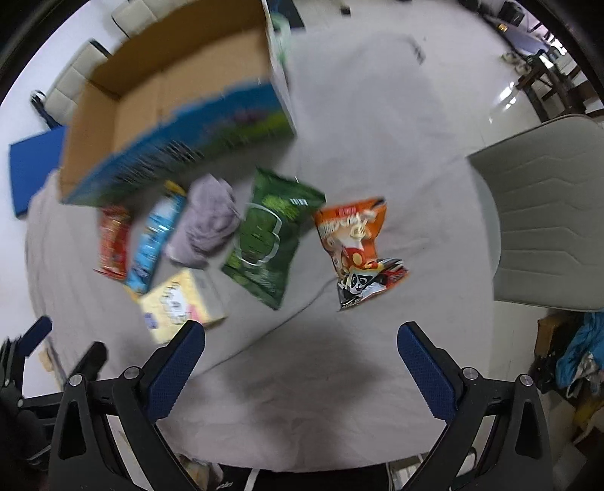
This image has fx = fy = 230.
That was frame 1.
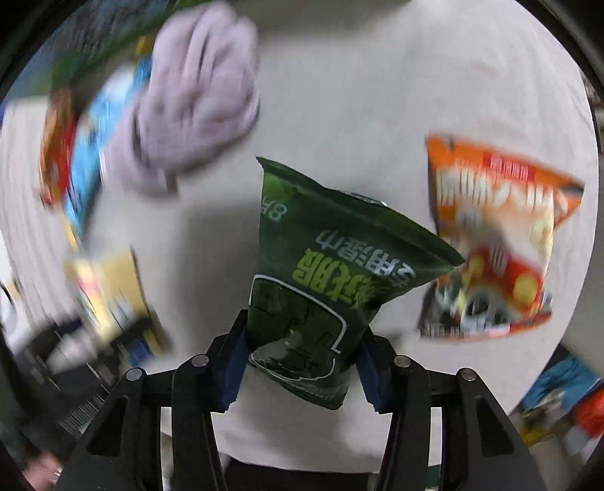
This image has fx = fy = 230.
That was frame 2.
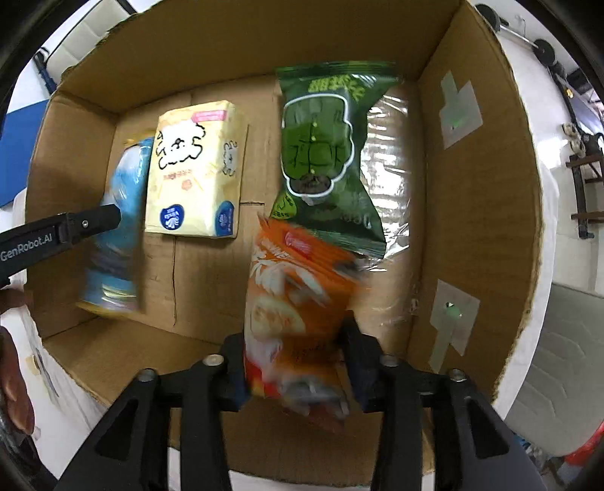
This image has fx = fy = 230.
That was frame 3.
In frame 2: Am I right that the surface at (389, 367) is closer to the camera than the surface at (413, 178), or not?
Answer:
yes
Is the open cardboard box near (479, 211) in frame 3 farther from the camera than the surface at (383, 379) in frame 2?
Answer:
yes
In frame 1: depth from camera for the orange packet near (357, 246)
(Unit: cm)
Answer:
17.2
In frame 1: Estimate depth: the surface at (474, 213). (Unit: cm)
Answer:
15.8
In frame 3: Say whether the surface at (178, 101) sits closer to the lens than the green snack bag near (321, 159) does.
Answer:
no
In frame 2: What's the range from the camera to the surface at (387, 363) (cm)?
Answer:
7.0
